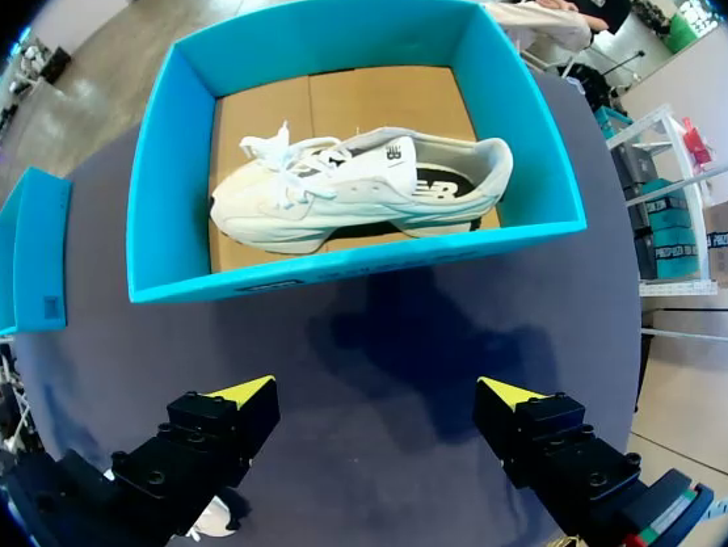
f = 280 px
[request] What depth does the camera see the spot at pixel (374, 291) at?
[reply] 301 millimeters
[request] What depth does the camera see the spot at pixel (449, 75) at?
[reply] 320 millimeters
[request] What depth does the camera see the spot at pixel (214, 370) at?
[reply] 292 millimeters
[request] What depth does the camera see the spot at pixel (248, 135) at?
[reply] 309 millimeters
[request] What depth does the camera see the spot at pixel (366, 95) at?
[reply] 316 millimeters
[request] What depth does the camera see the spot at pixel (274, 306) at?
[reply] 298 millimeters
